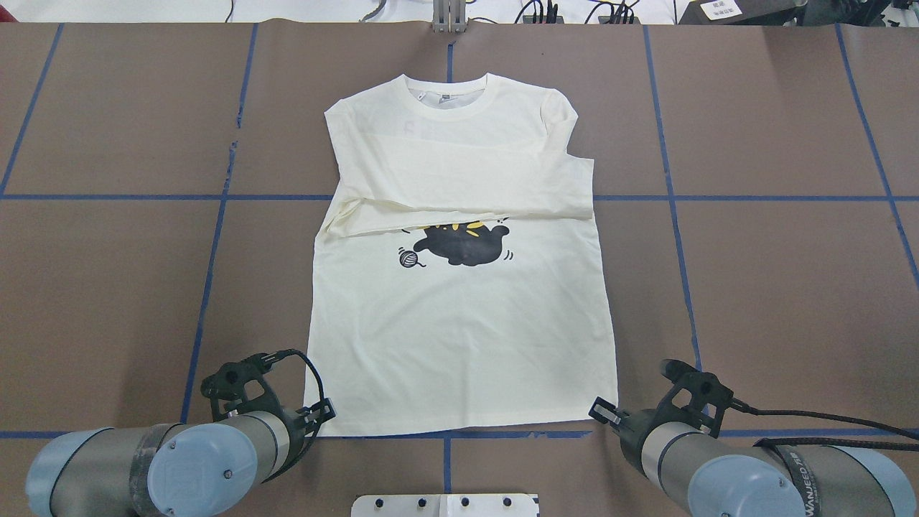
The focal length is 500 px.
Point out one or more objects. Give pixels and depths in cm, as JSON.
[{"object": "black power adapter box", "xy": [732, 12], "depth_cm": 111.7}, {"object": "aluminium frame post", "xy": [449, 16], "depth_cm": 98.9}]
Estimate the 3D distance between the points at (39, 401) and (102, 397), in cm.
9.2
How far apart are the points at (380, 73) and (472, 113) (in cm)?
20.3
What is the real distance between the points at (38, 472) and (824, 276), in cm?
108.0
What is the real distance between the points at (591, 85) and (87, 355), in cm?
99.9
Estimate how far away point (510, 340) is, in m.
0.809
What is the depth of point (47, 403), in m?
0.763
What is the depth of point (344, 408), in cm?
76.7
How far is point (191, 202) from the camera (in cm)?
89.2
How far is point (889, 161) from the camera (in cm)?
93.6
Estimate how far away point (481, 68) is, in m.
1.010
